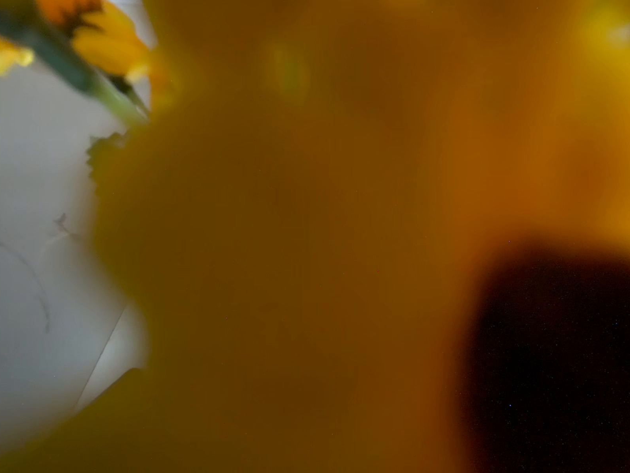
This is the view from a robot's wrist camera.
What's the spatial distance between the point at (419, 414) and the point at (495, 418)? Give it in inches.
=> 0.7 in
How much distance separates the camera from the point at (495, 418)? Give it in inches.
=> 2.8 in
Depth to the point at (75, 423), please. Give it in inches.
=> 2.4 in
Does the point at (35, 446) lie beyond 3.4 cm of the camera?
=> yes
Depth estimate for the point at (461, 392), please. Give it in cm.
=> 7.4 cm
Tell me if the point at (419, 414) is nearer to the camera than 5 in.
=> yes
